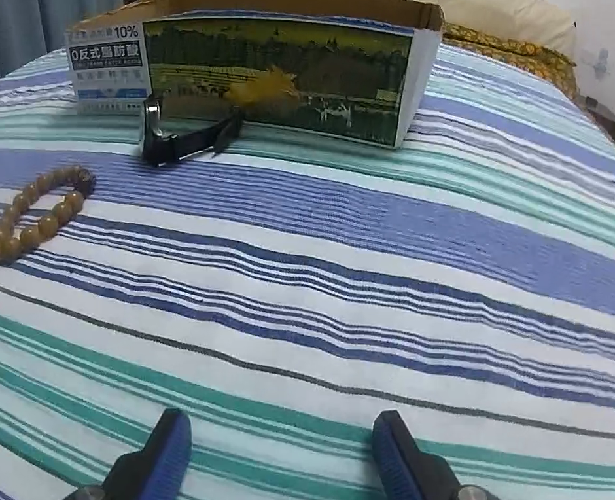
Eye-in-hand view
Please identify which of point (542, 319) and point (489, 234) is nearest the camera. Point (542, 319).
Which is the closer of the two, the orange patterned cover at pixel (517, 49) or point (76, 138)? Point (76, 138).
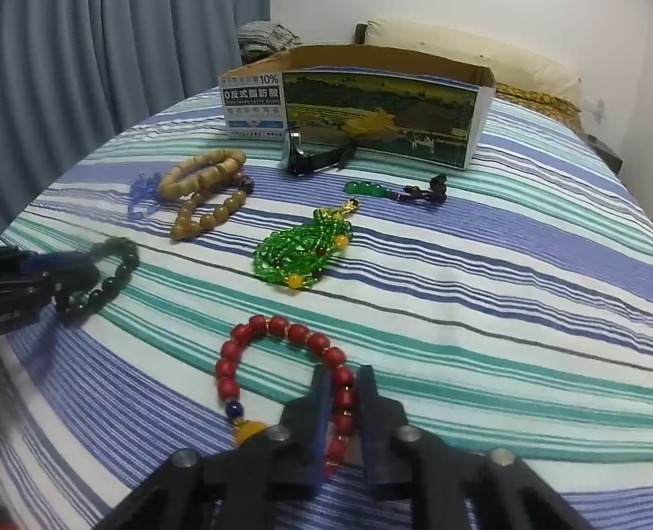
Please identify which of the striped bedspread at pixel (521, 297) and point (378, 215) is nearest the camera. The striped bedspread at pixel (521, 297).
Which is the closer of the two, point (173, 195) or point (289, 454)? Point (289, 454).
